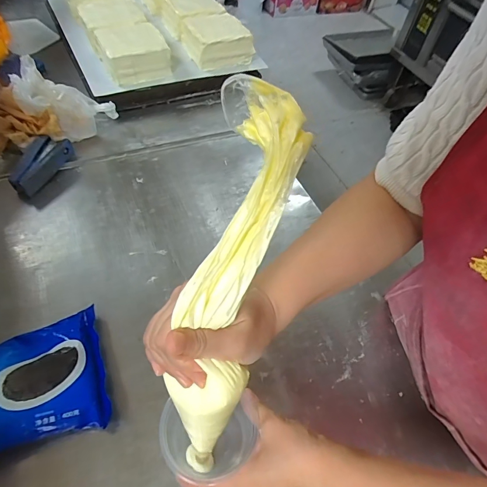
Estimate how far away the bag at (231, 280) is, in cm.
24.5
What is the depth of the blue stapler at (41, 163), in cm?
61.8
